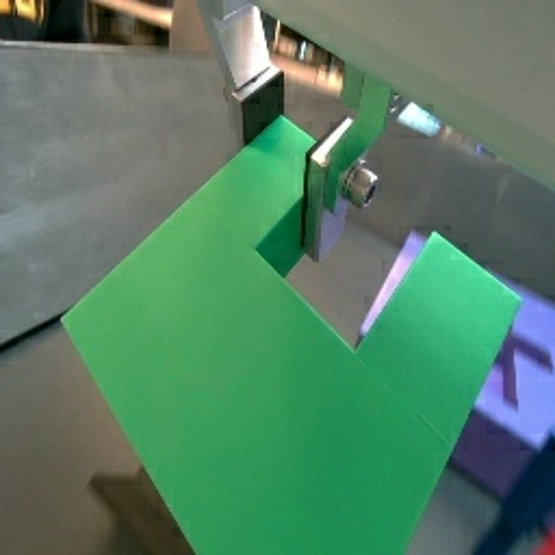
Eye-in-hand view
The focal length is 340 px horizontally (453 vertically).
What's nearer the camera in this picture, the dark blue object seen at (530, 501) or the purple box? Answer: The dark blue object.
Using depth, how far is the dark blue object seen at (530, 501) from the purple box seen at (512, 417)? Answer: Around 7.5 centimetres.
